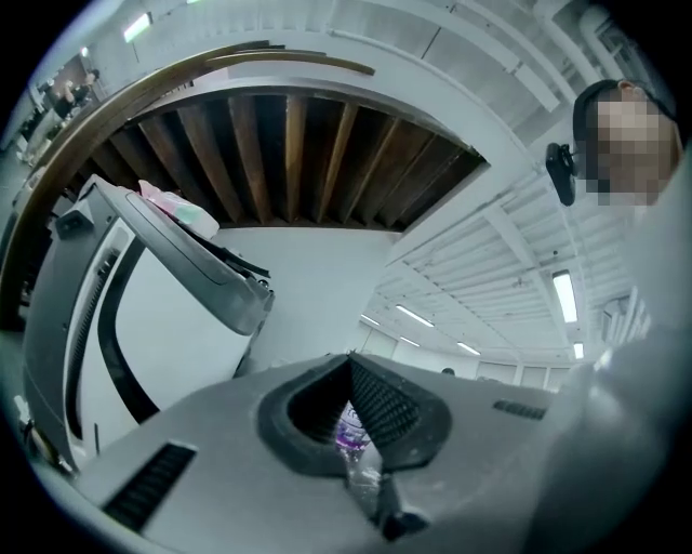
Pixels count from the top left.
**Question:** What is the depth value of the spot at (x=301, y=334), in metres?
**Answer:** 1.423 metres

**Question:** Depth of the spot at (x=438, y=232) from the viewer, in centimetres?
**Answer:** 151.3 centimetres

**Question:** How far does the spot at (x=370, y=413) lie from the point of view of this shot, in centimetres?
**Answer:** 7.9 centimetres

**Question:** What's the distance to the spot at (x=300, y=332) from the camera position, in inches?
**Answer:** 56.1 inches

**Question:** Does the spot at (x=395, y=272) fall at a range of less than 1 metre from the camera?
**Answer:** nope

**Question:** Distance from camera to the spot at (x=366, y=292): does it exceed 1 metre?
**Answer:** yep

